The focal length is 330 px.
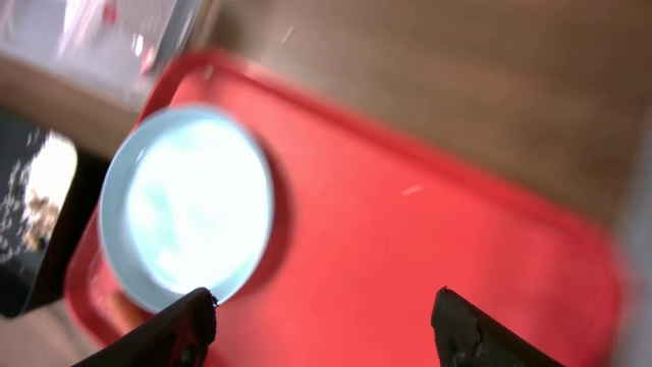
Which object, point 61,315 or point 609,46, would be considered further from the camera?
point 61,315

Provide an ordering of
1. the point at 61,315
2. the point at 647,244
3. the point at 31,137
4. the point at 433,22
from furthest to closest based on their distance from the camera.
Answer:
the point at 31,137, the point at 61,315, the point at 433,22, the point at 647,244

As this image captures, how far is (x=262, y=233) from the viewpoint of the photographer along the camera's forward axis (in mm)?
281

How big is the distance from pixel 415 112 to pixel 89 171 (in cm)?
31.4

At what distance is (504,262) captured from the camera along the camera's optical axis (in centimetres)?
23.2

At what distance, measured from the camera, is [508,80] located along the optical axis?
9.73 inches

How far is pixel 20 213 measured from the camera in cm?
38.2

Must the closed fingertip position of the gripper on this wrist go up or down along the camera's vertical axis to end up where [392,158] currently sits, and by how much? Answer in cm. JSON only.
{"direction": "up", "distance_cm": 5.4}

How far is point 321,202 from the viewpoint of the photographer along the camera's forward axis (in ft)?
0.91

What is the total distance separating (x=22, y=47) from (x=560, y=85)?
59.0 centimetres

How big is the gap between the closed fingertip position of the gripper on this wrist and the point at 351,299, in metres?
0.18

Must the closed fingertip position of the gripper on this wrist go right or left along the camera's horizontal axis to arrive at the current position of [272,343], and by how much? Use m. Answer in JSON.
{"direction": "left", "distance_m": 0.042}

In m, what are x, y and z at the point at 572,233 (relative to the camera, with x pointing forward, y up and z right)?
(0.218, -0.034, 0.166)

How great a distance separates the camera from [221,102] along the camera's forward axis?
319 mm

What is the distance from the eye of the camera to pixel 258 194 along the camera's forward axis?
294 millimetres

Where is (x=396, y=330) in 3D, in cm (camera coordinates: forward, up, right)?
(24.9, -11.2, 5.6)

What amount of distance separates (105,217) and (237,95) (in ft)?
0.59

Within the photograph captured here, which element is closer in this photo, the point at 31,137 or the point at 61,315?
the point at 61,315

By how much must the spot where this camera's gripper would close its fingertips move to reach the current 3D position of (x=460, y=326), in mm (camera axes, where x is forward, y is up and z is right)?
(-18, 1, 32)

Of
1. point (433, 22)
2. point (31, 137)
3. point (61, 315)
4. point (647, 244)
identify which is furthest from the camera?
point (31, 137)

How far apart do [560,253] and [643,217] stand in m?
0.05

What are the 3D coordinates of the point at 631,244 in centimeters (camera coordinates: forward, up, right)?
(21.3, -4.0, 20.1)

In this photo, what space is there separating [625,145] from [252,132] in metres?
0.28

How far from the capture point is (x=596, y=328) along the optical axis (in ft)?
0.69

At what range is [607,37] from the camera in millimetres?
231

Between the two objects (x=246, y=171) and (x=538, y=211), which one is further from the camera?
(x=246, y=171)
